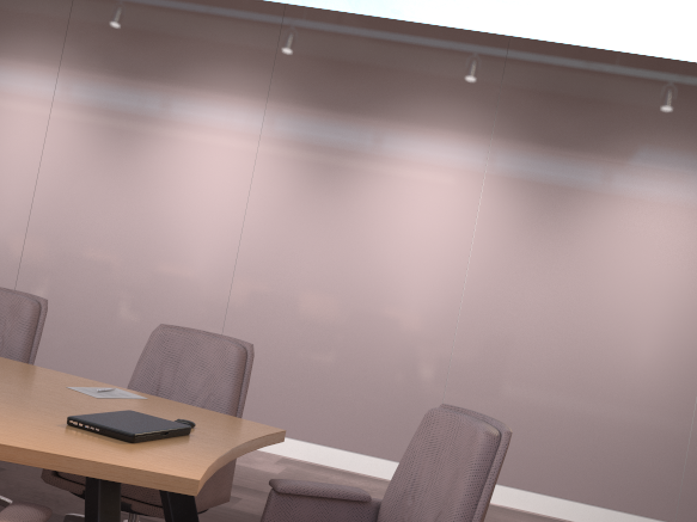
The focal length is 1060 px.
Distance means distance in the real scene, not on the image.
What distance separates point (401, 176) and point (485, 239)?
71 centimetres

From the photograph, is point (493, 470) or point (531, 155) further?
point (531, 155)

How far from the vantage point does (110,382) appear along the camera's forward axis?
7.37 m

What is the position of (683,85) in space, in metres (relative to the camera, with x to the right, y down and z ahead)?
(2.16, -1.13, 6.84)

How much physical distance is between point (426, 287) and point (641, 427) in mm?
1623

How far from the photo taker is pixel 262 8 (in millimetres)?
7292

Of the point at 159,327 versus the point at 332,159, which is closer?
the point at 159,327

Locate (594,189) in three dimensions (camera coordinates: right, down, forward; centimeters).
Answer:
(160, -47, 690)

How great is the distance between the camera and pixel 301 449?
7.15 metres

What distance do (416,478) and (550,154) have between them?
3.97 metres

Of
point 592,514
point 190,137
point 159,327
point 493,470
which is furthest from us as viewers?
point 190,137

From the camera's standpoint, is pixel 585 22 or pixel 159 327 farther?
pixel 585 22

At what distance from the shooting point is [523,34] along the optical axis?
289 inches

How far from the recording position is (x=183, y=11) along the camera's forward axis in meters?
7.38

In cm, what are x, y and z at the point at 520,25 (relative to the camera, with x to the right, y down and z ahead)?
(120, -164, 734)

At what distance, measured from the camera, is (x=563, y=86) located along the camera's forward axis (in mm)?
6954

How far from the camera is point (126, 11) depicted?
7.45 metres

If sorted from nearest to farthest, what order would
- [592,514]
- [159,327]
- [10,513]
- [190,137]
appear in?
1. [10,513]
2. [159,327]
3. [592,514]
4. [190,137]

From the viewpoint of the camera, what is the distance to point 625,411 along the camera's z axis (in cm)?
682

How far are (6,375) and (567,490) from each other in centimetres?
428

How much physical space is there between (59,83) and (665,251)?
4325 mm

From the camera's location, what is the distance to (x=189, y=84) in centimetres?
735

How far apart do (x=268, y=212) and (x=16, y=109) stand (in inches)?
79.5
